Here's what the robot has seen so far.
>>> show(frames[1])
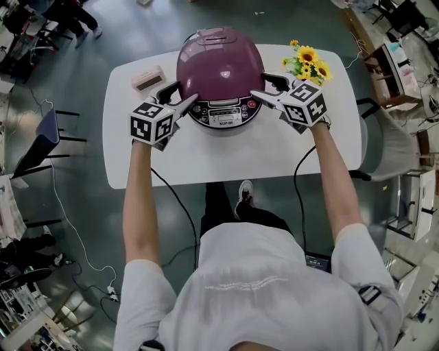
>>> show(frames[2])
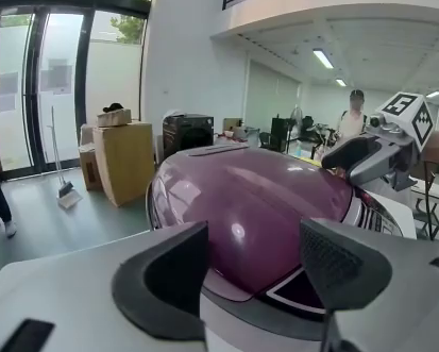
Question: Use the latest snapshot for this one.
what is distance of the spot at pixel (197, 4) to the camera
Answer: 1.97 m.

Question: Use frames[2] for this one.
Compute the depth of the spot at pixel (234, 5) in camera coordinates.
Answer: 1.79 m.

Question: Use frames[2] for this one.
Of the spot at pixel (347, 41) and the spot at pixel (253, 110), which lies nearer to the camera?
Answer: The spot at pixel (347, 41).

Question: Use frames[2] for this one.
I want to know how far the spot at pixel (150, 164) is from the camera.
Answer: 1.89 m.

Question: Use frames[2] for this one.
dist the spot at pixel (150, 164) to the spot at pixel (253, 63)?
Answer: 3.53 m.

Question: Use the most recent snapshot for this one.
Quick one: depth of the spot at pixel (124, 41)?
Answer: 1.95 m.

